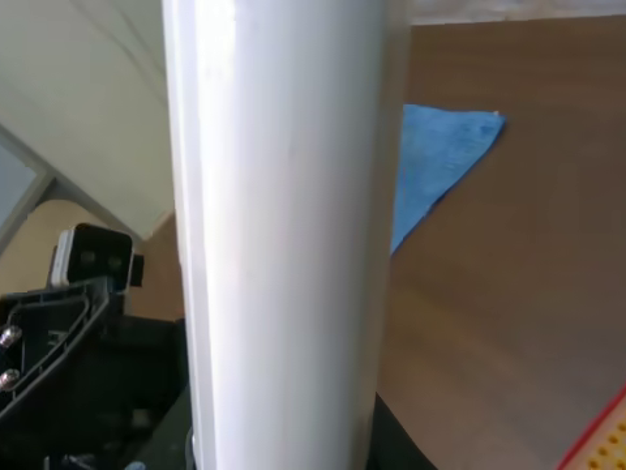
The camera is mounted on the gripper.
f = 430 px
What is the depth value of point (222, 65)?
A. 7.7 inches B. 1.8 inches C. 3.7 inches D. 15.7 inches
Answer: B. 1.8 inches
Say the depth of point (476, 201).
A. 18.7 inches B. 44.9 inches C. 29.0 inches D. 12.1 inches
Answer: A. 18.7 inches
ok so point (466, 424) and point (103, 167), which one is further away from the camera in this shot
A. point (103, 167) B. point (466, 424)
Answer: A. point (103, 167)
Looking at this photo, is point (204, 303) farther from the camera than point (89, 253)?
A. Yes B. No
Answer: B. No
Point (427, 360) is how far from the camera?
A. 26.3 inches B. 44.1 inches C. 15.6 inches
Answer: C. 15.6 inches
Estimate how far point (466, 424) lies from point (476, 201) in the physical scene.
A. 9.1 inches B. 2.5 inches C. 4.7 inches
Answer: A. 9.1 inches
